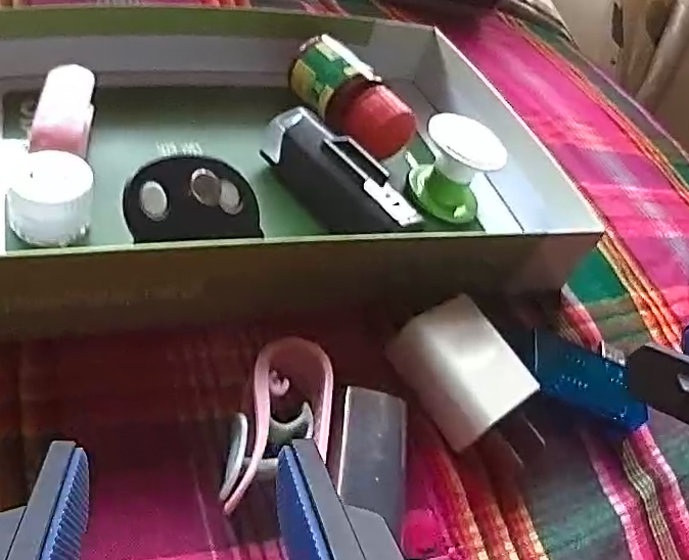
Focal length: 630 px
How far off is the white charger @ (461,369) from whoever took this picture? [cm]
The depth is 18.0 cm.

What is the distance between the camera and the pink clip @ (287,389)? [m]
About 0.162 m.

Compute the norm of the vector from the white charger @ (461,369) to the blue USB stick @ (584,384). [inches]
They're about 2.3 in apart.

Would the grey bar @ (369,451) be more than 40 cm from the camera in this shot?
No

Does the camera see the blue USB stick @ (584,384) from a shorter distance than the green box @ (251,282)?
No

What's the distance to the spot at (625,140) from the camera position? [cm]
Somewhere near 40.6 cm.

